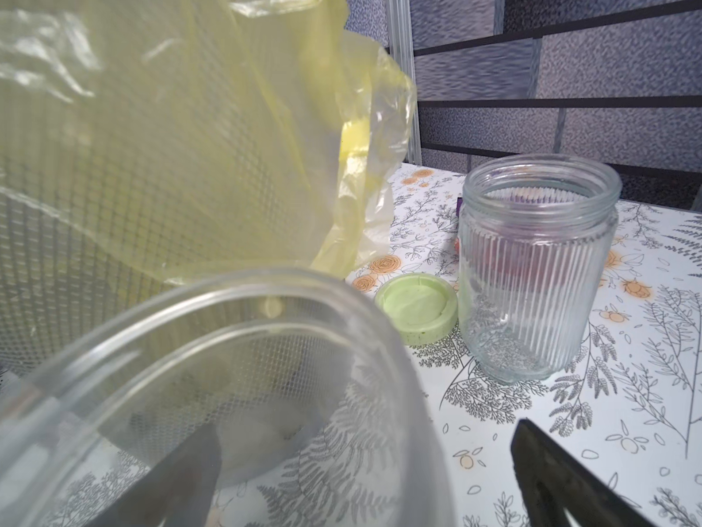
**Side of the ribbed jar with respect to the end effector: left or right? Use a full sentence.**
In this image, the ribbed jar sits on the gripper's right.

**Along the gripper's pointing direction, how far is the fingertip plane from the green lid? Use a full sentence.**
The fingertips would draw even with the green lid after a forward move of 16.9 centimetres.

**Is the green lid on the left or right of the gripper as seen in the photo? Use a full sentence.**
With the gripper as reference, the green lid sits to the right.

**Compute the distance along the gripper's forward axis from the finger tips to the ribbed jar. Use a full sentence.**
In the gripper's forward direction, the gap from the tips to the ribbed jar measures 7.7 centimetres.

